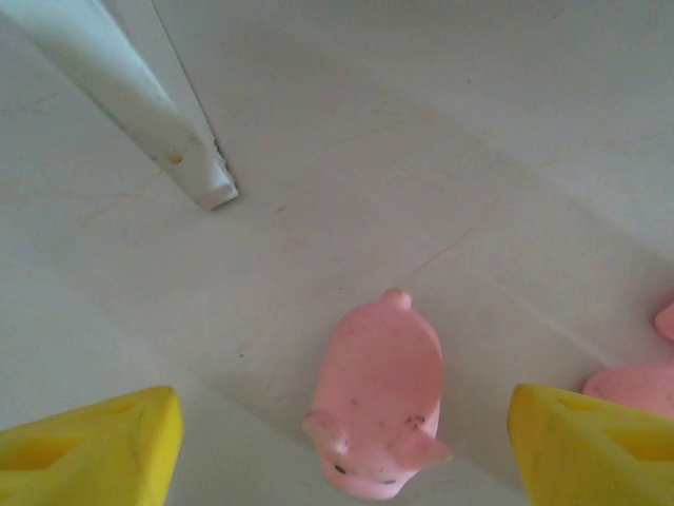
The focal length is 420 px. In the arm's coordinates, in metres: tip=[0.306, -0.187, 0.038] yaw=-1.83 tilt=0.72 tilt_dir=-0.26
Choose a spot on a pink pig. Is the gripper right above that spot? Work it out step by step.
Pink pig: at (371, 424)
Spot straight below the gripper: (344, 406)
Gap right in the image ~ 0.005 m
Gap up in the image ~ -0.005 m
Image right, in the arm's axes = (cos(yaw), sin(yaw)) = (cos(-1.83), sin(-1.83)) = (-0.256, -0.967)
Image up, in the arm's axes = (-sin(yaw), cos(yaw)) = (0.967, -0.256)
Move = gap right * image right + gap up * image up = 0.005 * (-0.256, -0.967) + (-0.005) * (0.967, -0.256) = (-0.006, -0.004) m
New position = tip + move = (0.306, -0.187) + (-0.006, -0.004) = (0.300, -0.191) m
Length of the move = sqrt((-0.006)**2 + (-0.004)**2) = 0.007 m
Lined up (within 0.02 m)? 0.007 < 0.02, so yes
